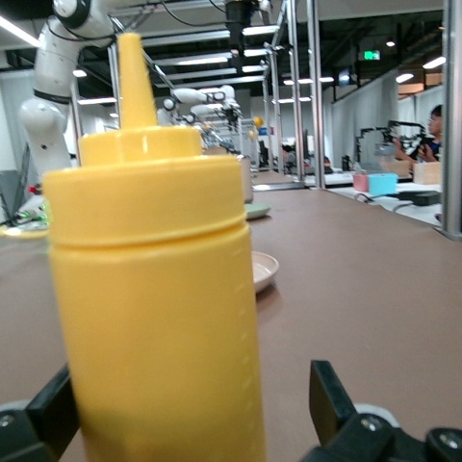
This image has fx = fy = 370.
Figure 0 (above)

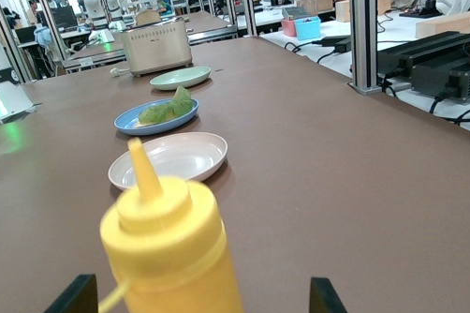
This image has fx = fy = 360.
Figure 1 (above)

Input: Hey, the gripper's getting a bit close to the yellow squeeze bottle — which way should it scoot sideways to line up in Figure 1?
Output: Left
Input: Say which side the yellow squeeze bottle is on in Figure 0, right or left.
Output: Left
